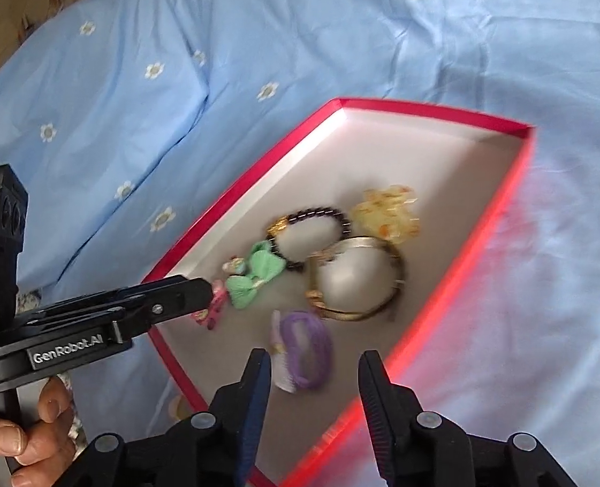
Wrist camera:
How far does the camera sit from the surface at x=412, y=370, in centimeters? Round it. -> I'd say 15 centimeters.
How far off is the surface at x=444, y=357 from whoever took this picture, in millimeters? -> The camera is 145 millimeters from the surface at x=444, y=357.
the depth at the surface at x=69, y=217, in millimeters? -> It's 548 millimeters away.
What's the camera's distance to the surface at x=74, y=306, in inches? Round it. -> Estimated at 7 inches.
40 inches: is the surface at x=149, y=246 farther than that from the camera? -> no
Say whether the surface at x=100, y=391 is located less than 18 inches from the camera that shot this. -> yes
